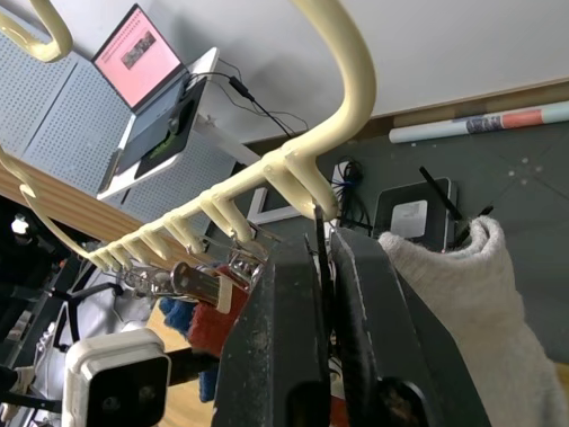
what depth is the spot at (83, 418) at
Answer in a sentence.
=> The spot at (83, 418) sits 210 mm from the camera.
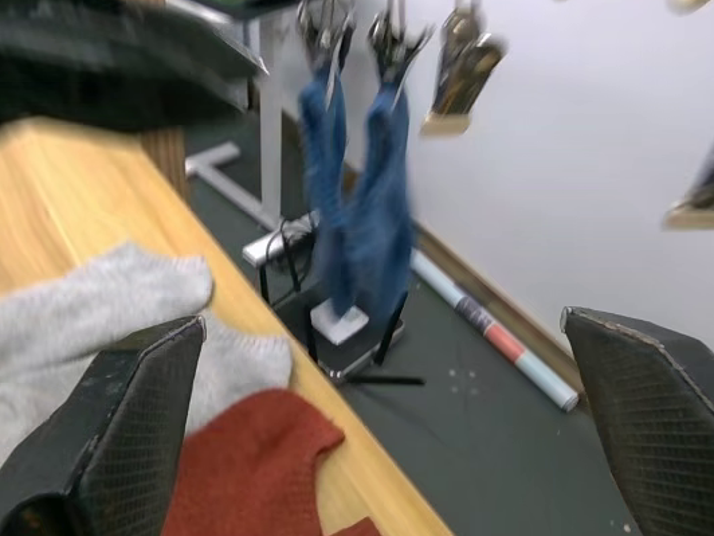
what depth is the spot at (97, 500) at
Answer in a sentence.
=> The spot at (97, 500) sits 59 mm from the camera.
